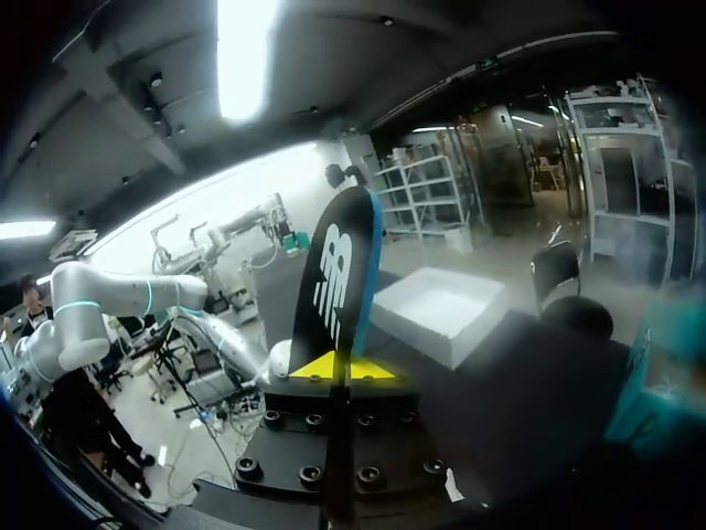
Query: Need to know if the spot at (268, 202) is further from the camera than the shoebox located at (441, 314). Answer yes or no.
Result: Yes.
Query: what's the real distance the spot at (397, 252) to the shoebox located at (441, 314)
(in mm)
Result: About 3443 millimetres apart.
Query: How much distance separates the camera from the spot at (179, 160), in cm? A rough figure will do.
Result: I'd estimate 312 centimetres.
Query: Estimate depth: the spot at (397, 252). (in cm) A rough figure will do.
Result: Its depth is about 406 centimetres.
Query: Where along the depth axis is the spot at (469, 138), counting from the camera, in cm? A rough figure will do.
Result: Somewhere near 275 centimetres.
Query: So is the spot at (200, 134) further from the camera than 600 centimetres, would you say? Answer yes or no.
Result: No.
